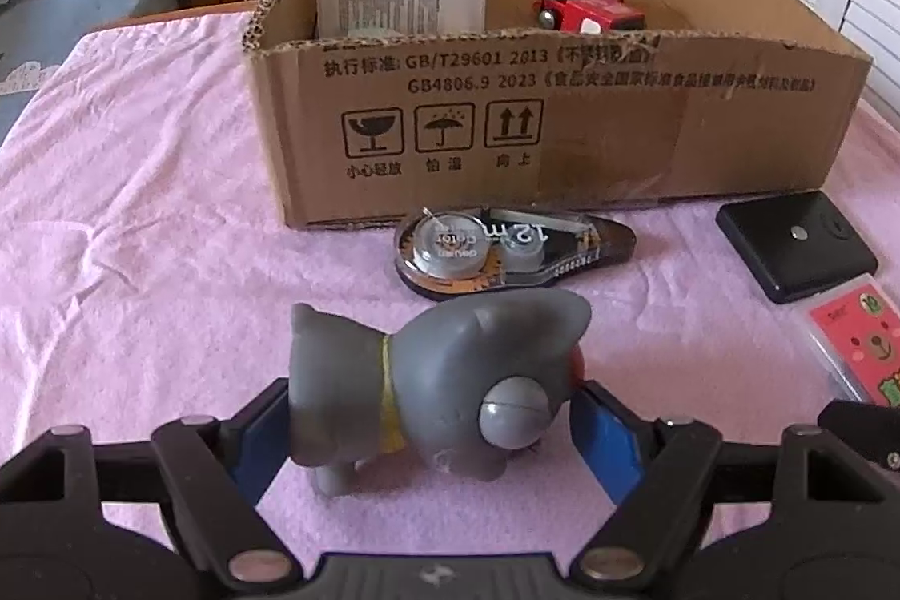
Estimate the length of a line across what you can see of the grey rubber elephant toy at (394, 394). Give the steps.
Real size ≈ 6.4 cm
Endpoints: (286, 402), (575, 382)
Size in the image = √((575 - 286)² + (402 - 382)²) = 290 px
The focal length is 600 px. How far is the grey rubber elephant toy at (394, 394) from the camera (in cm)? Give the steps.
Depth = focal length × real size / size in the image = 600 × 6.4 / 290 = 13.2 cm
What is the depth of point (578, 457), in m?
0.159
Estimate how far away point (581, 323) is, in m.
0.127
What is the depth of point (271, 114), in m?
0.184
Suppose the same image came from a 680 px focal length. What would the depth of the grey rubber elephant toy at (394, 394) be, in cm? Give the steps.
Depth = focal length × real size / size in the image = 680 × 6.4 / 290 = 15.0 cm
